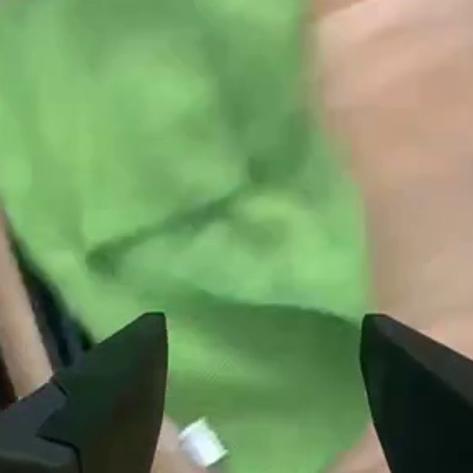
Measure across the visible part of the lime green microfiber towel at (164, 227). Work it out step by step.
Real size: about 15.9 cm
Edge pixels: (32, 258), (352, 184)
Size in the image = sqrt((352 - 32)^2 + (258 - 184)^2) = 328 px
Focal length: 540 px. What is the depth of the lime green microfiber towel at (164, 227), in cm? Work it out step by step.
Distance = focal length * real size / size in the image = 540 * 15.9 / 328 = 26.2 cm
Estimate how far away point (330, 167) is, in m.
0.253
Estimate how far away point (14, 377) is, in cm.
28.2
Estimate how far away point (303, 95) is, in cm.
24.6
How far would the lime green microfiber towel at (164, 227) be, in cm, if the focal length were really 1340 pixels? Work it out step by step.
Distance = focal length * real size / size in the image = 1340 * 15.9 / 328 = 65.0 cm
